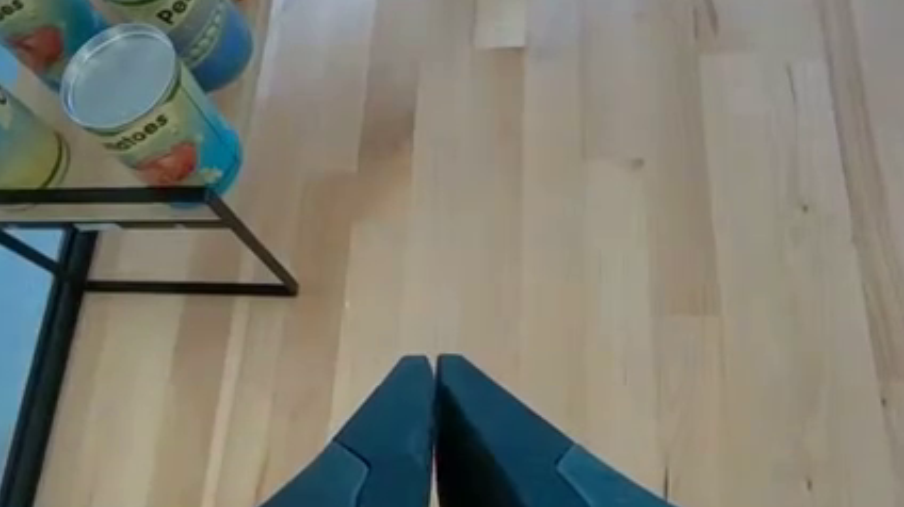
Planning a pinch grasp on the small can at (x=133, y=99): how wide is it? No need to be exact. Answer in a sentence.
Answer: That'd be about 59 mm.
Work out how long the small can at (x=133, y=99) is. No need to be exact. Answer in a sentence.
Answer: I'd say 114 mm.
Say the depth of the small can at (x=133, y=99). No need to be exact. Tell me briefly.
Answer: About 367 mm from the camera.
